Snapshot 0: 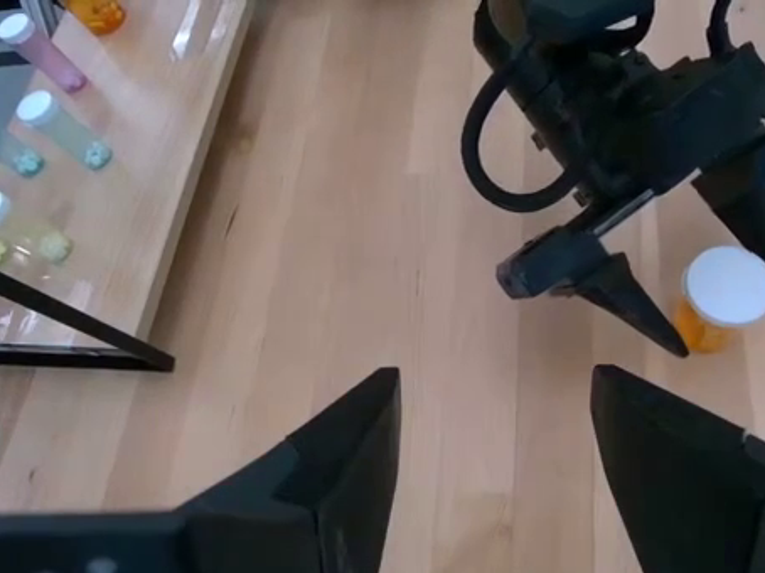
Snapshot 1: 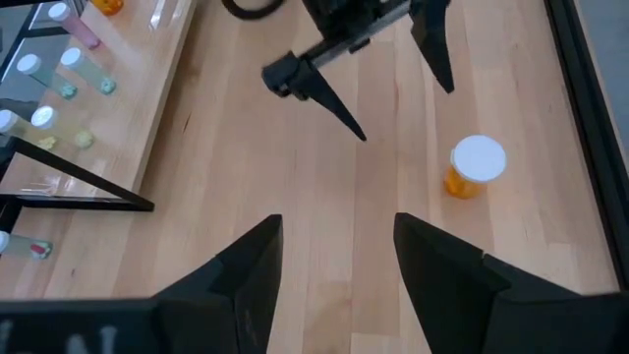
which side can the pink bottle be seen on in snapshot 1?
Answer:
Left
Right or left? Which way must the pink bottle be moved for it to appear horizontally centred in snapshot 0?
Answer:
Right
